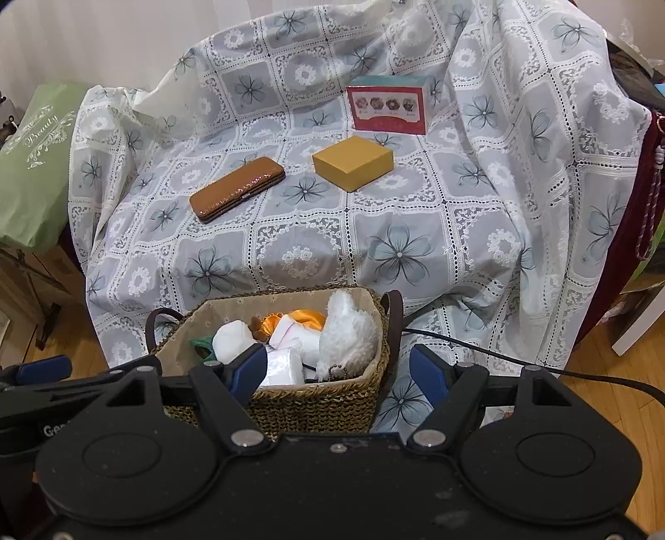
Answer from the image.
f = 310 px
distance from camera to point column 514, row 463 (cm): 4.4
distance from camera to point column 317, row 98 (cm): 58.1
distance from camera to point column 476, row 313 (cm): 36.4
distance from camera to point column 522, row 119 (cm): 30.8
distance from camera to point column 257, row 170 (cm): 46.2
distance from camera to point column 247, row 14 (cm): 47.1
